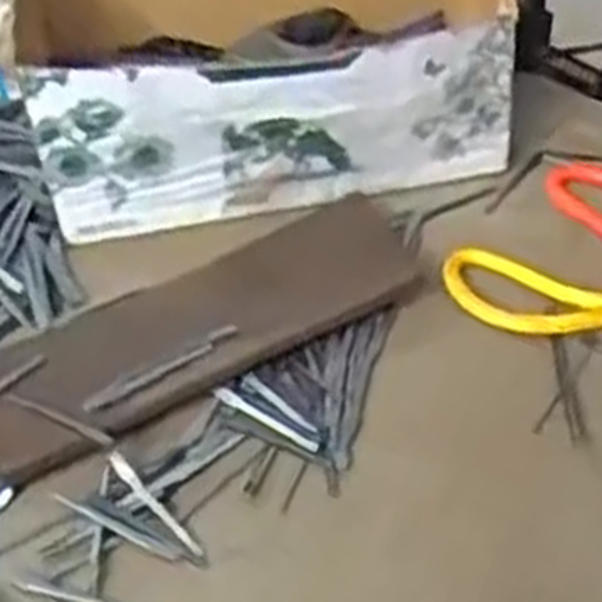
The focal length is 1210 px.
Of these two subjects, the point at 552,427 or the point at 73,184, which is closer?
the point at 552,427

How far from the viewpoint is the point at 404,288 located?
67.9 centimetres

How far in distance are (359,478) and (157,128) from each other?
0.232 meters

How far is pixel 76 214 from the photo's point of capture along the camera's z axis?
2.377 ft

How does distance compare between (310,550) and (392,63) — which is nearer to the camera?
(310,550)

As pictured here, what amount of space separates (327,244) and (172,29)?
0.800ft

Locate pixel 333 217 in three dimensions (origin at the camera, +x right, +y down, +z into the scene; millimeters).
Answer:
(20, -50, 728)

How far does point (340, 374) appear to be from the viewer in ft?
2.106

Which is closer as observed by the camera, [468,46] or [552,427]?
[552,427]

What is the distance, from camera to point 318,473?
1.954ft

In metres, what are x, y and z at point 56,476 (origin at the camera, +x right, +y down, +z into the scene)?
(-0.121, 0.087, 0.597)

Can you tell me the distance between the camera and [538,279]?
0.682 m

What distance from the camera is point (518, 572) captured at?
0.553 m

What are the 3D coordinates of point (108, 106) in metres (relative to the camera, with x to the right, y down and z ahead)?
(-0.105, -0.106, 0.673)

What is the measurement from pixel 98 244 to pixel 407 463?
252 mm

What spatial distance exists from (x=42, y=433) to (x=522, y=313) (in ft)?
0.867

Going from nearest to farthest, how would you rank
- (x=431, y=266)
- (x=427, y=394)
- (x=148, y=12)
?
(x=427, y=394) < (x=431, y=266) < (x=148, y=12)

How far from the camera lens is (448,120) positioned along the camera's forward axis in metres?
0.717

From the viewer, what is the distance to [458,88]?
0.704 metres

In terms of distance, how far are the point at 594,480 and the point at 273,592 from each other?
6.62 inches

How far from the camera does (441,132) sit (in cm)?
72.0

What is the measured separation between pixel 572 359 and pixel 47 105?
12.43 inches

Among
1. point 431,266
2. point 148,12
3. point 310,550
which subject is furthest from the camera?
point 148,12
